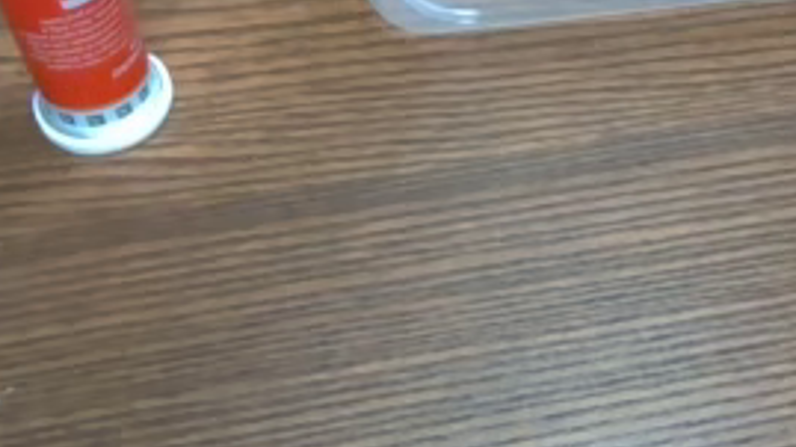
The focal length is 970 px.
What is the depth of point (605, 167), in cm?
24.9
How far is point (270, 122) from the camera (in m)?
0.251
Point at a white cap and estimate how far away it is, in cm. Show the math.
Location: (90, 131)
Opposite edges: (46, 132), (173, 92)
Span in pixels = √((173 − 46)² + (132 − 92)²) = 133 px
Actual span ≈ 3.2 cm
Distance = focal length × actual span ÷ span in pixels = 970 × 3.2 ÷ 133 = 23.3 cm
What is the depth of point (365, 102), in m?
0.257
